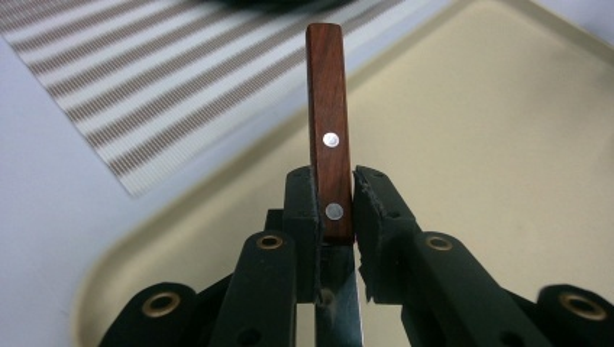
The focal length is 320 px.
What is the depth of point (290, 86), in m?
0.205
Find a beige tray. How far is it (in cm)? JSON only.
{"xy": [482, 101], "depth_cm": 21.7}
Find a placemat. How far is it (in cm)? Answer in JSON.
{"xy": [158, 71], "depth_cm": 19.9}
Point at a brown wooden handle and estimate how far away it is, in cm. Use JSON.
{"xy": [325, 36], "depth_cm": 10.4}
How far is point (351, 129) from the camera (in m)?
0.192
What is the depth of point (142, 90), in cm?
19.1
